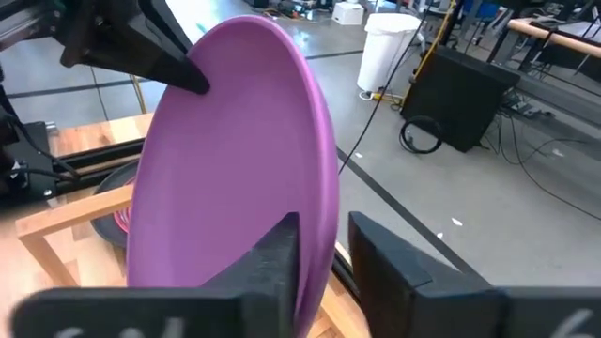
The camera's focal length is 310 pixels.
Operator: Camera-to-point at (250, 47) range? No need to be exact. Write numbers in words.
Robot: Sixteen centimetres
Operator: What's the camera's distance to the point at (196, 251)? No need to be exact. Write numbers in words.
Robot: Nineteen centimetres
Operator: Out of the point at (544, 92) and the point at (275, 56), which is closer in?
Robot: The point at (275, 56)
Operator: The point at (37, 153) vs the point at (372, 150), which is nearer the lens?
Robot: The point at (37, 153)
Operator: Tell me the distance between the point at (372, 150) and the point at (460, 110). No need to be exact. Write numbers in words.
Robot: Seventy-three centimetres
